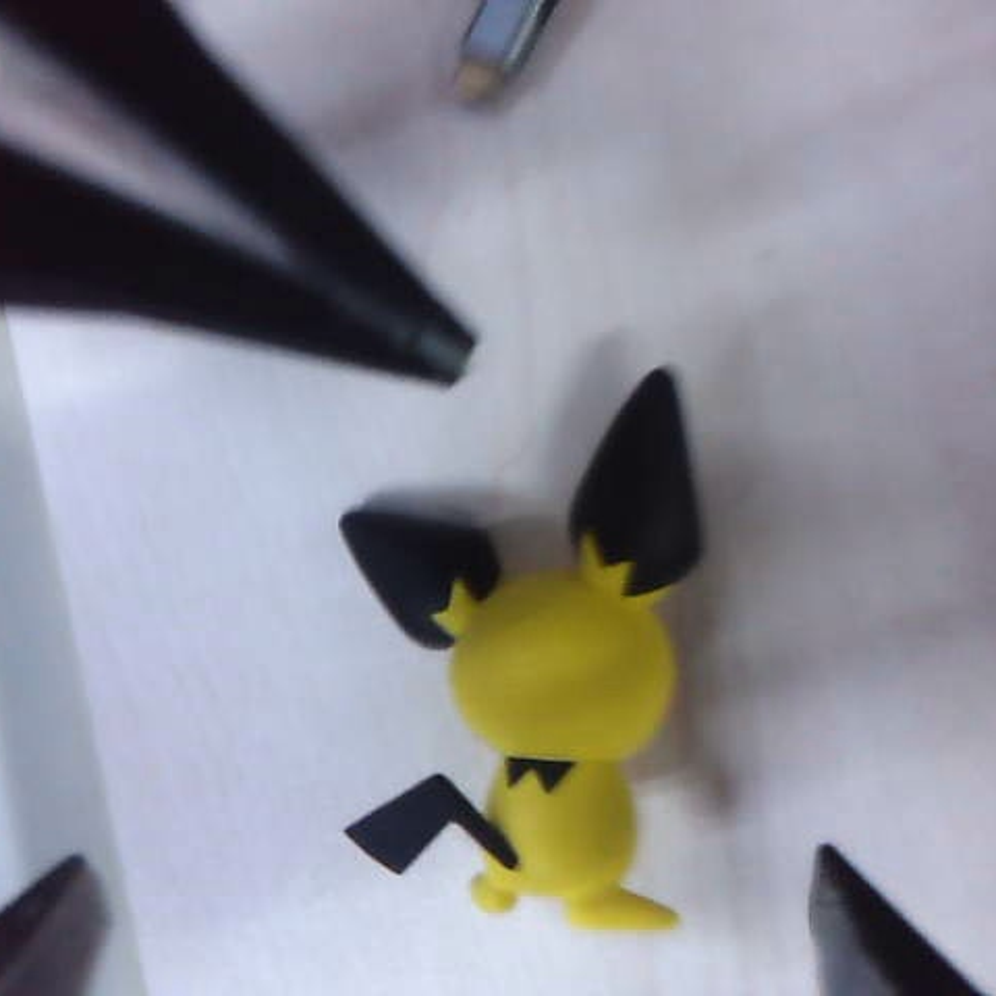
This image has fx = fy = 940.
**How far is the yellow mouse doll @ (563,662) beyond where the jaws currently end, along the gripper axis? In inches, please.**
Close to 1.2 inches.

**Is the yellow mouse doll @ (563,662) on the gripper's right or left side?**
Pretty sure it's right.

